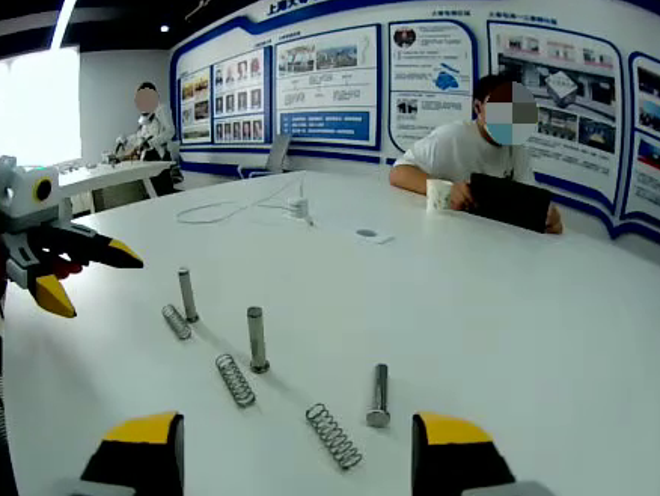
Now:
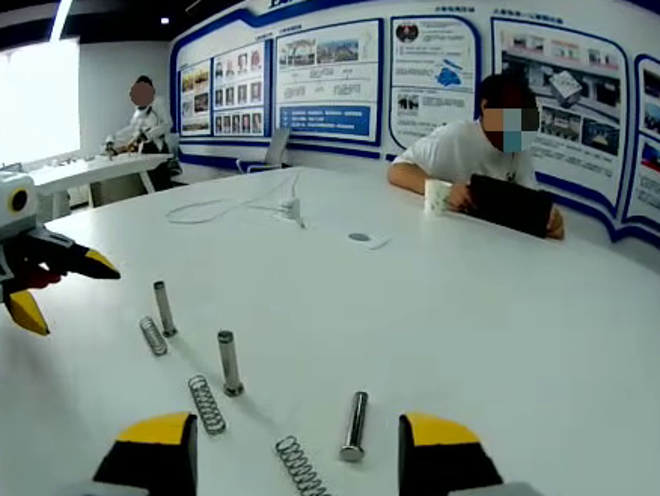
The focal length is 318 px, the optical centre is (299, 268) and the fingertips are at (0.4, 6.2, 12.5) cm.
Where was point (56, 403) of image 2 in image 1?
[80, 385]
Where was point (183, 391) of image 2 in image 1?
[210, 370]
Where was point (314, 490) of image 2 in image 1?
[345, 453]
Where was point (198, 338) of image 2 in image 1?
[220, 323]
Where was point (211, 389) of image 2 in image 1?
[239, 366]
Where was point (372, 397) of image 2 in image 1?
[391, 370]
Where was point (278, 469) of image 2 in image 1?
[307, 436]
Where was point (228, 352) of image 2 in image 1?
[256, 329]
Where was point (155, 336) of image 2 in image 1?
[179, 322]
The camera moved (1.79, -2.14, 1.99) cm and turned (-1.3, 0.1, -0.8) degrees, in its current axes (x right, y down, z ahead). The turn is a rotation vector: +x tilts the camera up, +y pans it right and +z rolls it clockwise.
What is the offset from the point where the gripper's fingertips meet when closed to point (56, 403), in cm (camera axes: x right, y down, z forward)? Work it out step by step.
In image 1: (80, 385)
Lens distortion: too large to triangulate
Estimated depth ≈ 19.9 cm
Right of the camera ≈ -21.2 cm
Down from the camera ≈ 11.8 cm
Offset = (right, down, depth) - fingertips = (-21.2, 11.8, 19.9) - (0.4, 6.2, 12.5) = (-21.6, 5.6, 7.4) cm
Between the fingers? no
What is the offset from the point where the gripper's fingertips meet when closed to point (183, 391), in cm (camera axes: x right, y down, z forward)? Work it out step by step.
In image 1: (210, 370)
Lens distortion: too large to triangulate
Estimated depth ≈ 23.7 cm
Right of the camera ≈ -9.6 cm
Down from the camera ≈ 10.2 cm
Offset = (right, down, depth) - fingertips = (-9.6, 10.2, 23.7) - (0.4, 6.2, 12.5) = (-10.0, 4.0, 11.2) cm
Between the fingers? no
